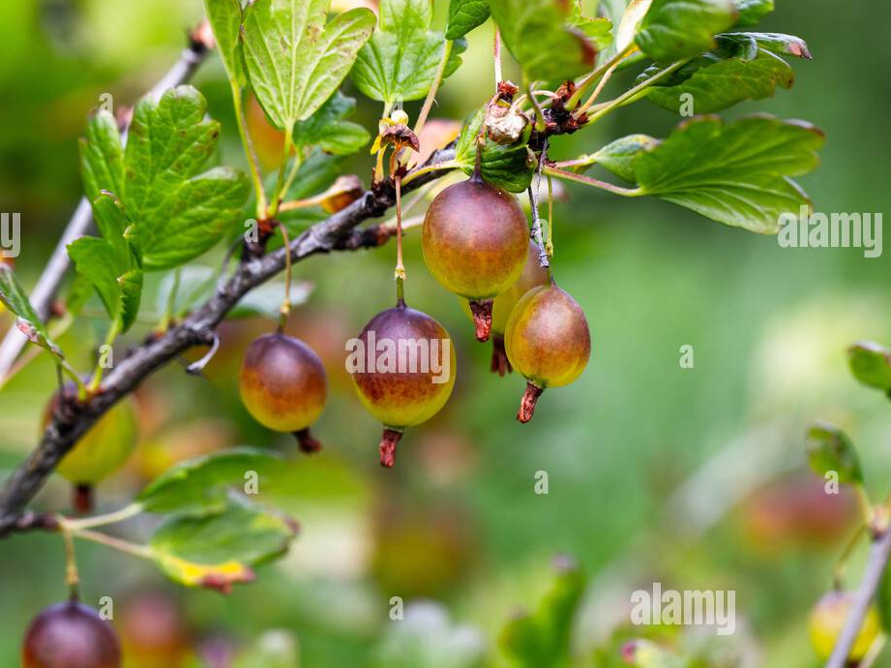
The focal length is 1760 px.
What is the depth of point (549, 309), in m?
0.252
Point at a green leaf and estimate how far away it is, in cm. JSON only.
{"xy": [725, 169], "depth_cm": 25.0}
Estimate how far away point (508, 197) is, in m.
0.248
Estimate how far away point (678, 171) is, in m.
0.251
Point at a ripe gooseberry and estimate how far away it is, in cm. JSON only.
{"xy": [476, 245], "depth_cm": 24.4}
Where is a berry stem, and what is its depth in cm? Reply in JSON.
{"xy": [433, 87], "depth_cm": 25.7}
